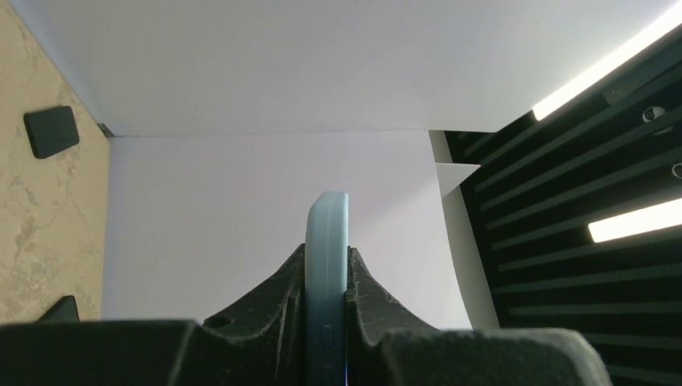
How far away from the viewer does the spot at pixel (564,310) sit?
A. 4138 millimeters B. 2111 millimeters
B

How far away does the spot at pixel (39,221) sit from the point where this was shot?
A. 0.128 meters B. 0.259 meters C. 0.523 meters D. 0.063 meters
C

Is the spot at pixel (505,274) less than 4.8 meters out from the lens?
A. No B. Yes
B

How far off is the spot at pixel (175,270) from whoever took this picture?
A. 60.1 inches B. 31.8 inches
B

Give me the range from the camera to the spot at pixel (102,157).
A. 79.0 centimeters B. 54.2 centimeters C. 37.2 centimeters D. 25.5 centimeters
A

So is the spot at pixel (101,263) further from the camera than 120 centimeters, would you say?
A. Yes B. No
B

